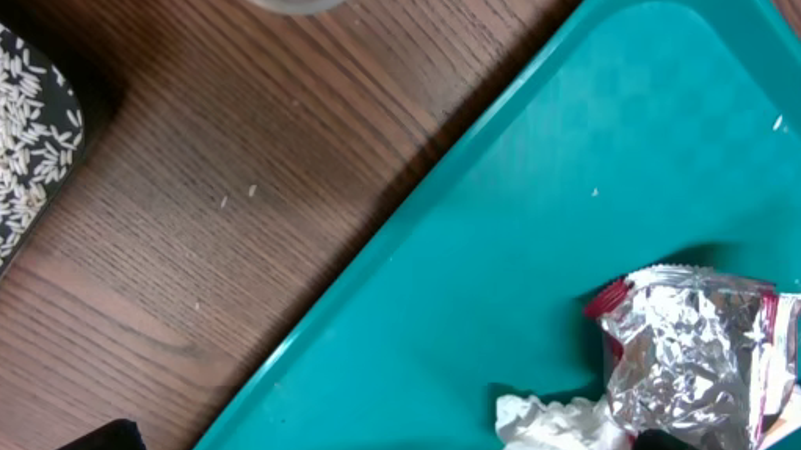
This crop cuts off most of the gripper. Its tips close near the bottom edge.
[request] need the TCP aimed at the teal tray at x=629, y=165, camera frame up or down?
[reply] up
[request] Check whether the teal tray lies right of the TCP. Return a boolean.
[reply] True
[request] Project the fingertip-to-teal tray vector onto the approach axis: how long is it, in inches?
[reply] 6.1
